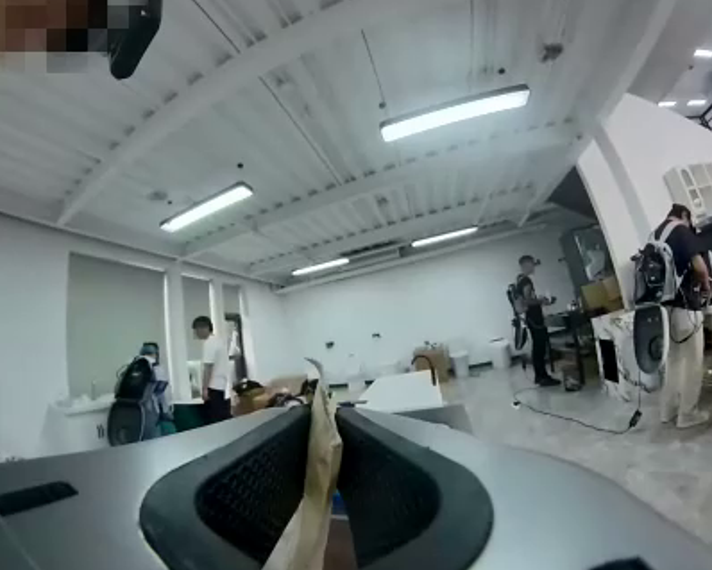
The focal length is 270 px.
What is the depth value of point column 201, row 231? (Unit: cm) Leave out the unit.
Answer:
350.1
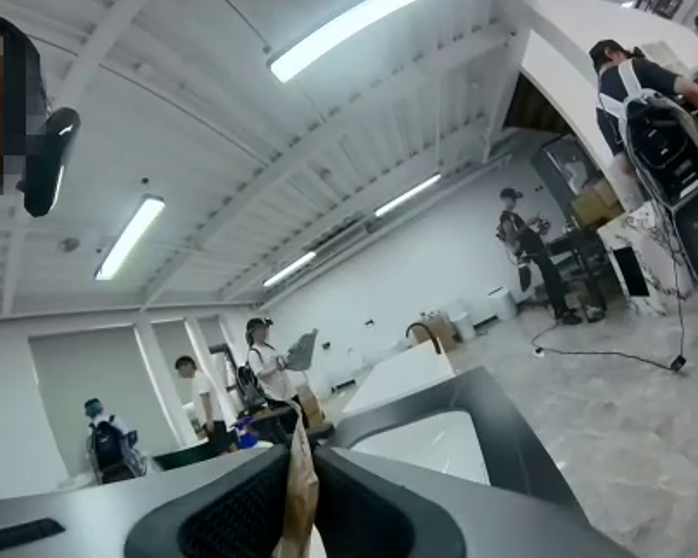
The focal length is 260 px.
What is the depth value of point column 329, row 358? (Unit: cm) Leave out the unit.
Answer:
480.5
